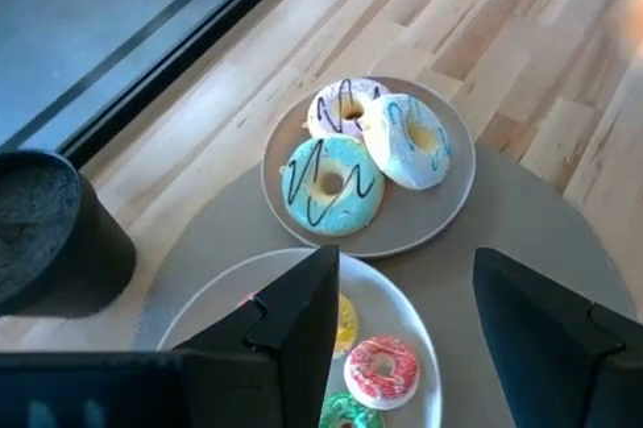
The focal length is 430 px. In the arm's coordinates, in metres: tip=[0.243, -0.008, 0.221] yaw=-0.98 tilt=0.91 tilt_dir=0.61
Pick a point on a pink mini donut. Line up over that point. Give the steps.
Pink mini donut: at (380, 368)
Spot straight below the gripper: (400, 383)
Offset right in the image ~ -0.013 m
Offset up in the image ~ 0.010 m
Image right, in the arm's axes = (cos(yaw), sin(yaw)) = (cos(-0.98), sin(-0.98)) = (0.557, -0.830)
Image up, in the arm's axes = (-sin(yaw), cos(yaw)) = (0.830, 0.557)
Move = offset right * image right + offset up * image up = -0.013 * (0.557, -0.830) + 0.010 * (0.830, 0.557) = (0.001, 0.016) m
Target = tip + move = (0.243, -0.008) + (0.001, 0.016) = (0.244, 0.008) m
Distance to move = sqrt(0.001**2 + 0.016**2) = 0.016 m
Lined up already (within 0.02 m)? 0.016 < 0.02, so yes
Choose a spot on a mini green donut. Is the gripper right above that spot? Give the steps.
Mini green donut: at (341, 407)
Spot straight below the gripper: (400, 383)
Offset right in the image ~ -0.039 m
Offset up in the image ~ -0.013 m
Image right, in the arm's axes = (cos(yaw), sin(yaw)) = (cos(-0.98), sin(-0.98)) = (0.557, -0.830)
Image up, in the arm's axes = (-sin(yaw), cos(yaw)) = (0.830, 0.557)
Move = offset right * image right + offset up * image up = -0.039 * (0.557, -0.830) + (-0.013) * (0.830, 0.557) = (-0.033, 0.025) m
Target = tip + move = (0.243, -0.008) + (-0.033, 0.025) = (0.210, 0.017) m
Distance to move = sqrt((-0.033)**2 + 0.025**2) = 0.041 m
Lined up (within 0.02 m)? 0.041 >= 0.02, so no
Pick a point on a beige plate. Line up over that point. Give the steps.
Beige plate: at (415, 215)
Spot straight below the gripper: (400, 383)
Offset right in the image ~ 0.016 m
Offset up in the image ~ 0.134 m
Image right, in the arm's axes = (cos(yaw), sin(yaw)) = (cos(-0.98), sin(-0.98)) = (0.557, -0.830)
Image up, in the arm's axes = (-sin(yaw), cos(yaw)) = (0.830, 0.557)
Move = offset right * image right + offset up * image up = 0.016 * (0.557, -0.830) + 0.134 * (0.830, 0.557) = (0.120, 0.061) m
Target = tip + move = (0.243, -0.008) + (0.120, 0.061) = (0.363, 0.053) m
Distance to move = sqrt(0.120**2 + 0.061**2) = 0.135 m
Lined up already (within 0.02 m)? 0.135 >= 0.02, so no
